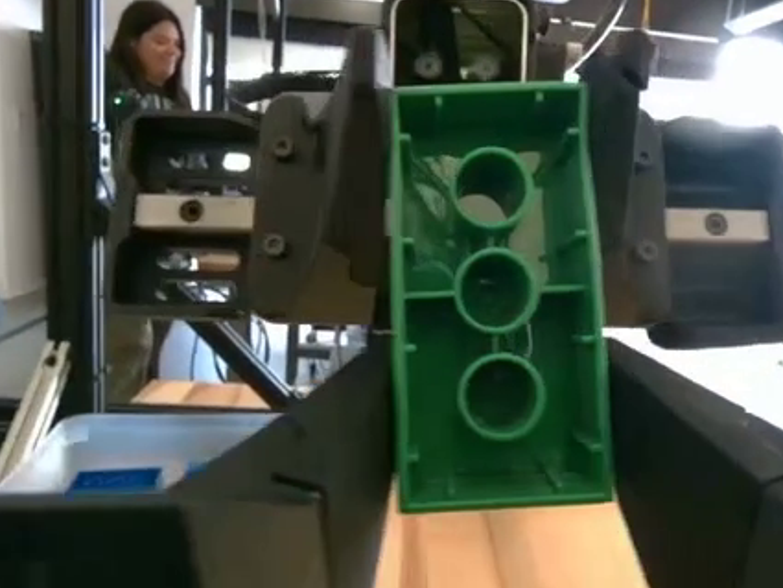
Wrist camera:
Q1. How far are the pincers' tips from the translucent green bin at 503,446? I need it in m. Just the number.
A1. 0.018

